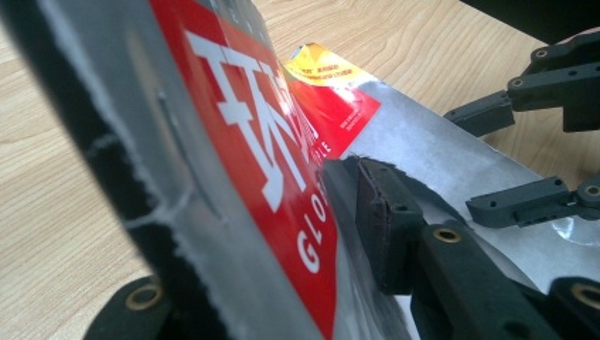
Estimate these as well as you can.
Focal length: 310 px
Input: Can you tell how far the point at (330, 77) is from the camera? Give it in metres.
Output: 0.195
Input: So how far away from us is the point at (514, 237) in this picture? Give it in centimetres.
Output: 15.6
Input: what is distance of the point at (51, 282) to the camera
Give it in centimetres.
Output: 12.3
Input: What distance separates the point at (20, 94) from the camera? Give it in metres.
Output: 0.171
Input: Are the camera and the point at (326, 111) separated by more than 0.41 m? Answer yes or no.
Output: no
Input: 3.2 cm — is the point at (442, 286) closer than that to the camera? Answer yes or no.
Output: no
